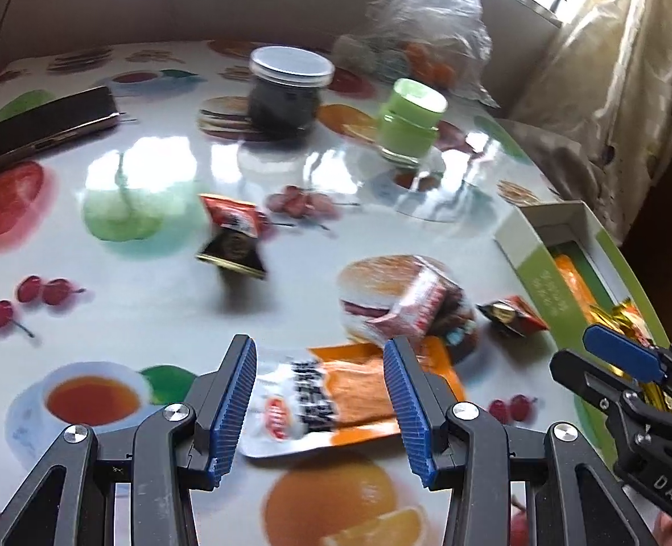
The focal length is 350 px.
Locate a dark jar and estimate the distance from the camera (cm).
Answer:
(288,93), 25.6 cm

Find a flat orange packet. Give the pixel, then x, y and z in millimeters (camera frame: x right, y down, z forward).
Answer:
(353,389), at (9, 57, 166)

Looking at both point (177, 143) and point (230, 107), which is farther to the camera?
point (230, 107)

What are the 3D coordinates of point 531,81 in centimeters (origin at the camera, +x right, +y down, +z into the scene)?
(44.0, -41.2, 59.9)

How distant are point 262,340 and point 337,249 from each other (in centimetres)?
8.0

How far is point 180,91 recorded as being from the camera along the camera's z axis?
0.29m

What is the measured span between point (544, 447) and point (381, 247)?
182 millimetres

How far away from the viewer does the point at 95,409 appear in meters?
0.13

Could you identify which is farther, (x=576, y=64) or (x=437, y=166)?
(x=576, y=64)

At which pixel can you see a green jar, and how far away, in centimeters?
[407, 120], 27.3 centimeters

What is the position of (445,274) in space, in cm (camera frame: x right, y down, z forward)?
(7.7, 0.1, 24.0)

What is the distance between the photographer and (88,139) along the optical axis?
0.720 feet

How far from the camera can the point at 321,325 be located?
7.48 inches

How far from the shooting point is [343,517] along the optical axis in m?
0.13

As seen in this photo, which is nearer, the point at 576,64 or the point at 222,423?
the point at 222,423

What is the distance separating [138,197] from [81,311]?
0.292 feet

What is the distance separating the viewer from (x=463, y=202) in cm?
29.8

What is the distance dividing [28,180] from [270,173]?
0.641 feet

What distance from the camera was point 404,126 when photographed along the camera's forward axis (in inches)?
10.87

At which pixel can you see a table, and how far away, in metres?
(183, 170), 0.228 metres

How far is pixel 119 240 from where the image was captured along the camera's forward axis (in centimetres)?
18.1

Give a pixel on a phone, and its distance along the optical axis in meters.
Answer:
[40,138], 0.194 meters

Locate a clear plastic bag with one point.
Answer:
(433, 16)
